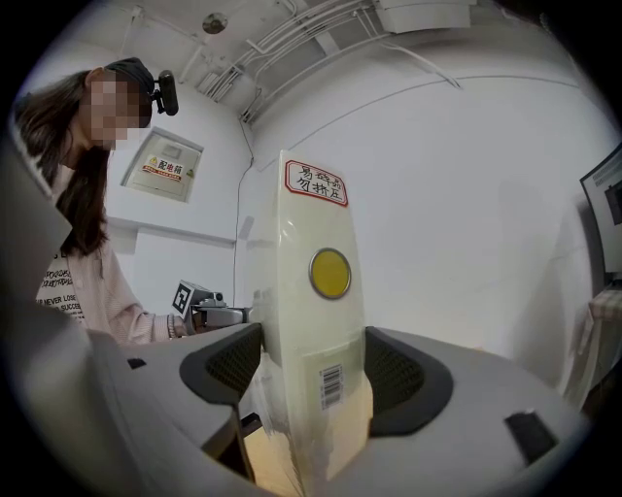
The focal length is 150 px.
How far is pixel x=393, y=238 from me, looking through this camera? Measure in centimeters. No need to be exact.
55 cm.
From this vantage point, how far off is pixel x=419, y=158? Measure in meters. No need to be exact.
0.50 m.
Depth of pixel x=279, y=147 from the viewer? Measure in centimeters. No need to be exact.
100 cm.
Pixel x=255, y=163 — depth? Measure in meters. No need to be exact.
1.15 m.
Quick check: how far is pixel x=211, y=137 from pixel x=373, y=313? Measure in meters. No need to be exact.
1.65 m.
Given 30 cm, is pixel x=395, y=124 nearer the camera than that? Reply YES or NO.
NO.
